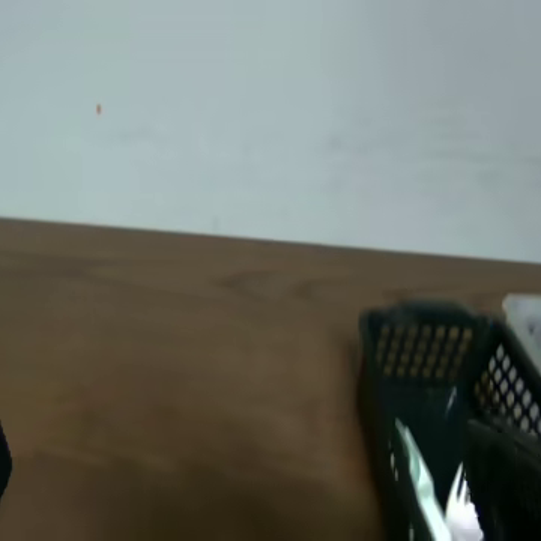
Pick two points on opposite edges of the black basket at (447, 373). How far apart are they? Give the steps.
Physical size ≈ 14.3 cm
Edges: (365, 441), (528, 360)
Apparent size = √((528 - 365)² + (441 - 360)²) = 182 px
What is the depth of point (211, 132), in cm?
58.6
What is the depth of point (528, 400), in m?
0.369
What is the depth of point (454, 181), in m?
0.592
